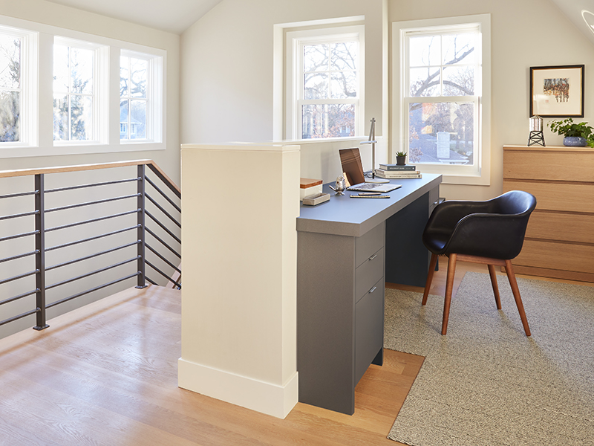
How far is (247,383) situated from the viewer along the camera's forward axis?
191cm

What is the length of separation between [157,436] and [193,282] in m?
0.61

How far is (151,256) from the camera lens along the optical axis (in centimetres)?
523

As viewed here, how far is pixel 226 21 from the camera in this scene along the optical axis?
5.13 metres

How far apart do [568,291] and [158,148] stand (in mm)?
4226

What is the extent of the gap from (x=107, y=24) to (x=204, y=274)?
368 cm

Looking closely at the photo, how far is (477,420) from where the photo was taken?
1772 millimetres

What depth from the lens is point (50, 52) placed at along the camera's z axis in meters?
4.16

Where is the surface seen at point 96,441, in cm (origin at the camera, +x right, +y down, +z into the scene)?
(-70, 77, 167)

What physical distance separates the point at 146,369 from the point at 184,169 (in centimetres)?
97

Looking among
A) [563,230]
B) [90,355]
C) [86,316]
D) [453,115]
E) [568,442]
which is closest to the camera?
[568,442]

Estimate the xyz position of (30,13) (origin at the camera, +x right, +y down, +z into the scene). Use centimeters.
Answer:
(-221, -174, 397)

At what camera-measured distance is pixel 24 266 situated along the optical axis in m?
4.10

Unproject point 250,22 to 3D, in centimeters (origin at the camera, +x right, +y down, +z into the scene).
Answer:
(-49, -212, 500)

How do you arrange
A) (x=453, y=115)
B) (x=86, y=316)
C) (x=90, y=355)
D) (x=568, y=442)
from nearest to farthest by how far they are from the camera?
(x=568, y=442), (x=90, y=355), (x=86, y=316), (x=453, y=115)

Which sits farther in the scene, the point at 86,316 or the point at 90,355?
the point at 86,316

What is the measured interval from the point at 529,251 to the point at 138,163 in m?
3.08

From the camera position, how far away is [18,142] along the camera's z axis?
4.08 metres

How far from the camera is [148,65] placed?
5.23 m

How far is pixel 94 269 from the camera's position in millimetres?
4694

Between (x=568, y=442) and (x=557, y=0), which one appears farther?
(x=557, y=0)

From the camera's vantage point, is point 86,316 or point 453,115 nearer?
point 86,316

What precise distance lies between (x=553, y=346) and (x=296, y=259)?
156 cm
